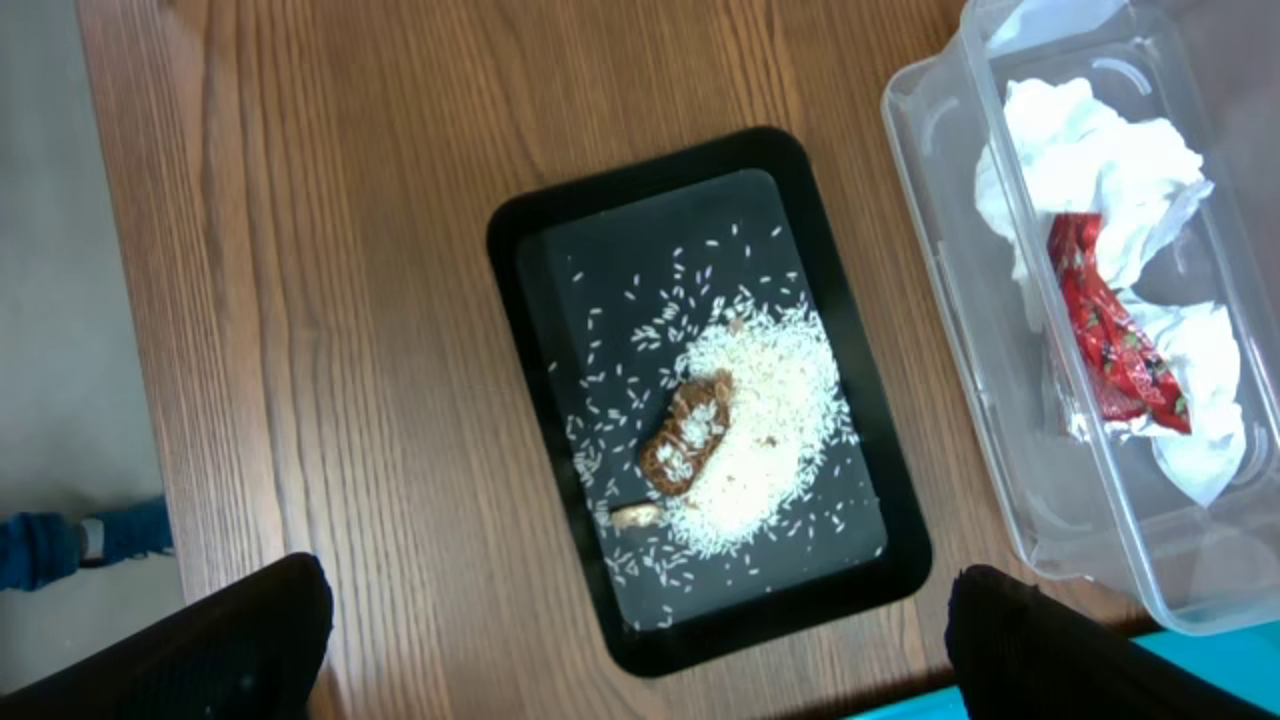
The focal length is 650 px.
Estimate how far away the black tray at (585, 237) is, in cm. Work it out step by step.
True size: about 28.6 cm
Edges: (637, 167), (780, 634)
Apparent size = sqrt((780 - 637)^2 + (634 - 167)^2) = 488 px
Depth = focal length * true size / apparent size = 650 * 28.6 / 488 = 38.1 cm
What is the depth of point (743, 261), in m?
0.396
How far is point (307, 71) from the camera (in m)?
0.400
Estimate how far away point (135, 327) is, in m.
0.390
